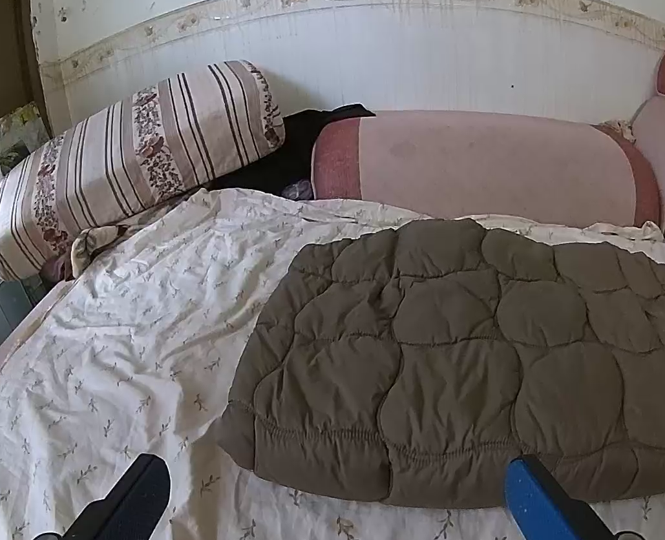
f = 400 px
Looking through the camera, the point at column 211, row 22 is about 92.1 centimetres away.
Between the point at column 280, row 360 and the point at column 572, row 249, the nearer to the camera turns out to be the point at column 280, row 360.
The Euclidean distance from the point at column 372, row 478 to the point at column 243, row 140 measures 72.2 centimetres.
